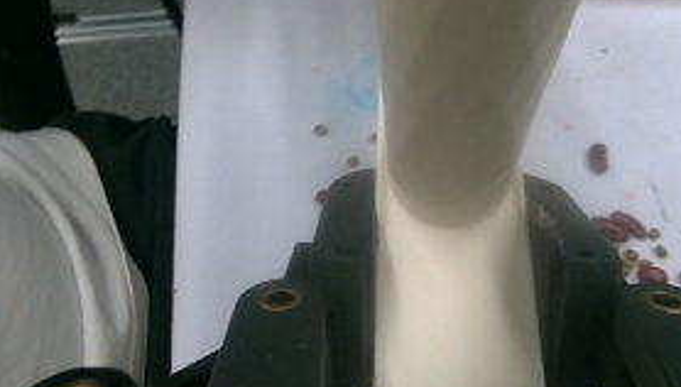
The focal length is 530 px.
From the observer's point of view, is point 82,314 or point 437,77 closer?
point 437,77

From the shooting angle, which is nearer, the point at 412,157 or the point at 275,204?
the point at 412,157

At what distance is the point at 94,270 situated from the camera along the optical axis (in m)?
0.238

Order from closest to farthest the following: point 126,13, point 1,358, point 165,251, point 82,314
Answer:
point 1,358 < point 82,314 < point 165,251 < point 126,13

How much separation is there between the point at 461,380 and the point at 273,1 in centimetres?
27.5

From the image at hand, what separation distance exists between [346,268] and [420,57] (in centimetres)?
3.2

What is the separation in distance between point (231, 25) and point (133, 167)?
0.094m

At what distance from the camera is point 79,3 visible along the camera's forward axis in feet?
4.705

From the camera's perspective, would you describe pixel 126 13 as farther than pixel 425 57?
Yes

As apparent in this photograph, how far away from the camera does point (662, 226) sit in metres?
0.213

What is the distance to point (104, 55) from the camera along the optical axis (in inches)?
52.04

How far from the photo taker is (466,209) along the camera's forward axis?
0.094m

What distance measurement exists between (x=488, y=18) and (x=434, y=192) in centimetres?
3.6

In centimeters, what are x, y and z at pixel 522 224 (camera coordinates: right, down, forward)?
(3.2, 0.5, 9.1)

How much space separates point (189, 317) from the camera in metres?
0.203

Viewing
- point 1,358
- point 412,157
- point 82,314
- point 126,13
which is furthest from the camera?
point 126,13

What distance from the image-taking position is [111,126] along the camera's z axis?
344 mm

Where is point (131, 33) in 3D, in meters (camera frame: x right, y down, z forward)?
(-0.505, -0.391, 1.363)

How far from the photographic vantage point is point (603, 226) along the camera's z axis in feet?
0.699

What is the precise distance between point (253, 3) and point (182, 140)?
0.332 feet

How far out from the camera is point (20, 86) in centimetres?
41.2

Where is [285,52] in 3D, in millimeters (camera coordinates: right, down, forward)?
(-28, -73, 283)

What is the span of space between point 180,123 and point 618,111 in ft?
0.696
